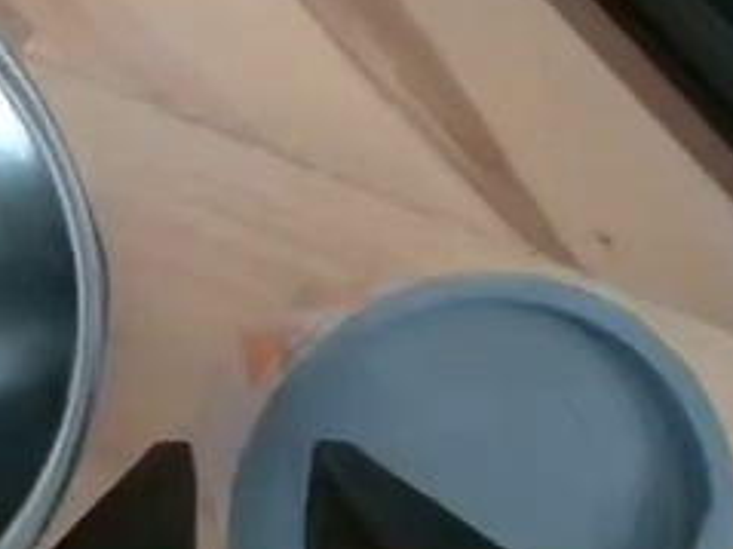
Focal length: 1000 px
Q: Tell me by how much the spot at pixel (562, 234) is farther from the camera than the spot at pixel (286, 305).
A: Around 65 mm.
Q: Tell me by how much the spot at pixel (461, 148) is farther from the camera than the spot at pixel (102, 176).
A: Around 68 mm.
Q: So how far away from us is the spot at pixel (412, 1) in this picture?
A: Around 249 mm.
